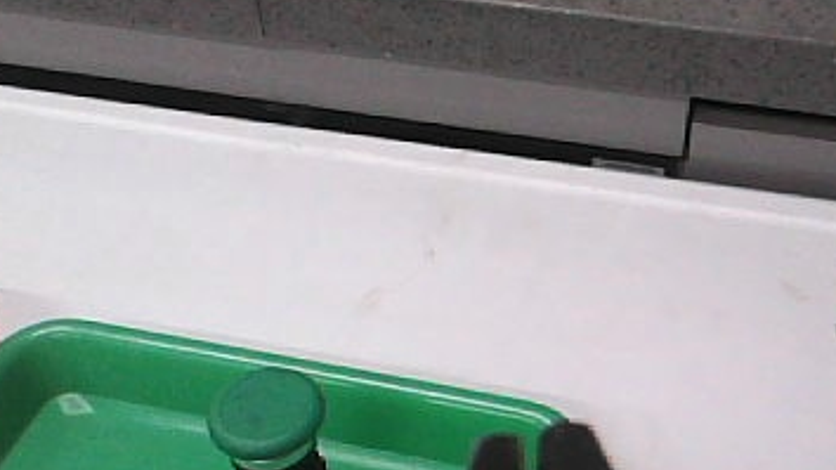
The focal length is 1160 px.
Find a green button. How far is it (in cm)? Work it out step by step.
Position in the image: (265, 416)
Edge pixels: (233, 456), (311, 378)
Apparent size = √((311 − 233)² + (456 − 378)²) = 110 px
Real size ≈ 3.7 cm
Distance = focal length × real size / apparent size = 1160 × 3.7 / 110 = 39.0 cm
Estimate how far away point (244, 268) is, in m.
0.561
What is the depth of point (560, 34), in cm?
56.6
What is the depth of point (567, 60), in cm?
57.4
